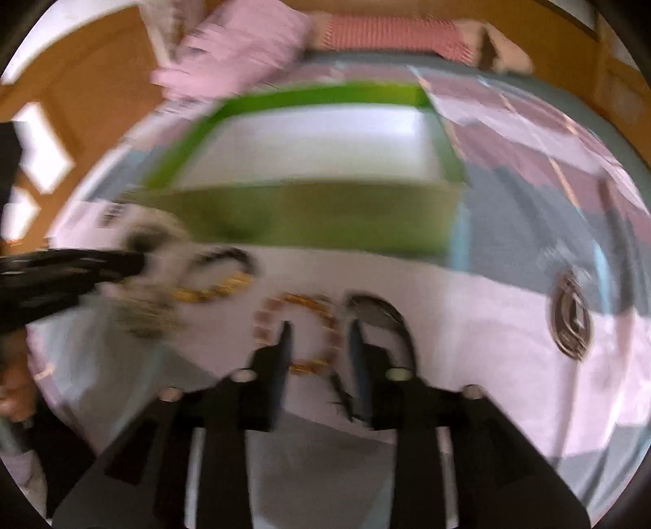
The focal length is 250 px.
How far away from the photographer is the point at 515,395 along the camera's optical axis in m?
0.111

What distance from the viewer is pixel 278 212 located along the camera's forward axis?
16.4 cm

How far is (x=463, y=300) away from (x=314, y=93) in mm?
273

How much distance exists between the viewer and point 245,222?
179 mm

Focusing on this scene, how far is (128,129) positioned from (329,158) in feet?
2.051

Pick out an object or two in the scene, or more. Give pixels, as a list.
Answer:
- black band [378,309]
- amber bracelet [301,301]

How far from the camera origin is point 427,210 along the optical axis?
0.140m

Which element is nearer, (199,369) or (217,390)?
(217,390)

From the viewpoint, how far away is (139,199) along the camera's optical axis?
6.69 inches

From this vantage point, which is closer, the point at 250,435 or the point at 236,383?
the point at 236,383

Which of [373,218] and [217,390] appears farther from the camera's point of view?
[373,218]

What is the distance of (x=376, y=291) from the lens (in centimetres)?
16.9

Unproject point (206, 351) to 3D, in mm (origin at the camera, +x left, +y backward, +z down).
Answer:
(84, -161, 63)

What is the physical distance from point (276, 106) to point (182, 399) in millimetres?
323

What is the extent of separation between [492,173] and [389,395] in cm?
26.3

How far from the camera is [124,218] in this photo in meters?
0.274

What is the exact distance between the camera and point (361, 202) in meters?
0.144

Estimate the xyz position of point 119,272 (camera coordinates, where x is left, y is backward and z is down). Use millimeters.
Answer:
(117, -110, 5)
